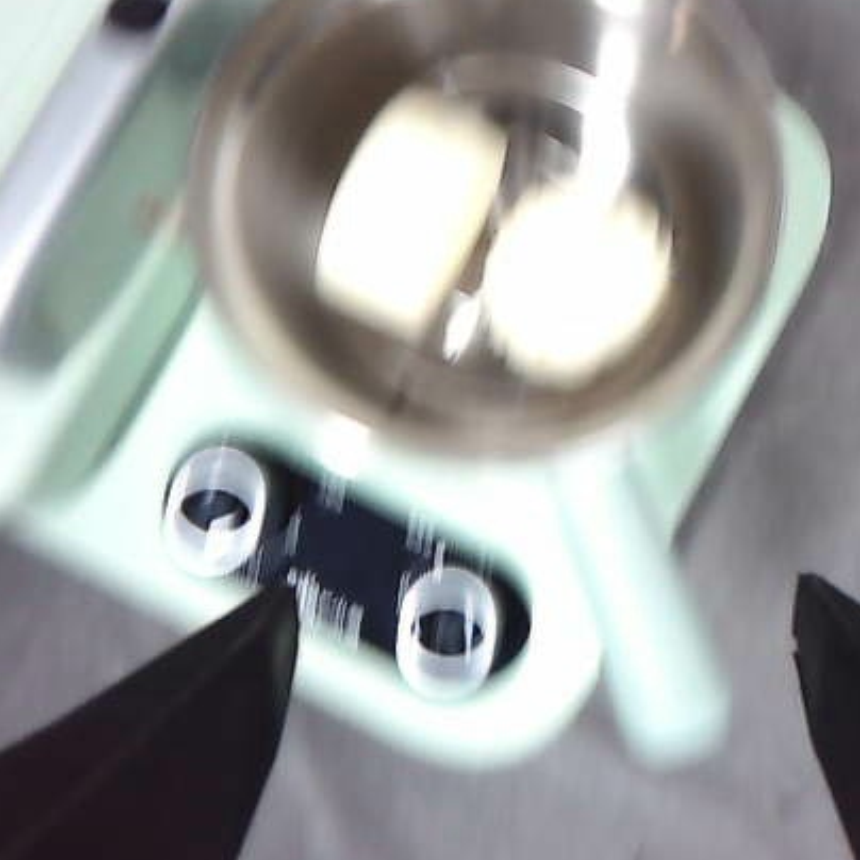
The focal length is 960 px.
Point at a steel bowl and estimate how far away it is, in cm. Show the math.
Position in the image: (273, 160)
Endpoints: (192, 171), (778, 171)
Span in the image = 778 - 192 = 586 px
Physical span ~ 14.7 cm
Depth = focal length * physical span / span in the image = 960 * 14.7 / 586 = 24.1 cm
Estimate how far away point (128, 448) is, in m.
0.33
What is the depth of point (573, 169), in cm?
27.1
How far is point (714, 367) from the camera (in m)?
0.24
